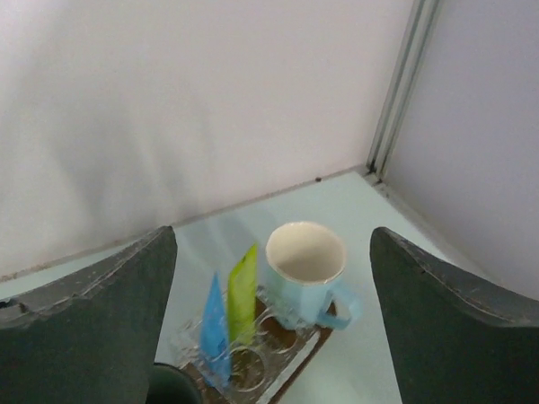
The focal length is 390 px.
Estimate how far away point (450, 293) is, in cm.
8.4
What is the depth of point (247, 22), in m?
0.468
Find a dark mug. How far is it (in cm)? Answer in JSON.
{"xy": [172, 388], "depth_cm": 32.4}
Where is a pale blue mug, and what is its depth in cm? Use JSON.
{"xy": [304, 286], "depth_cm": 36.8}
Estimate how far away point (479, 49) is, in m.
0.532
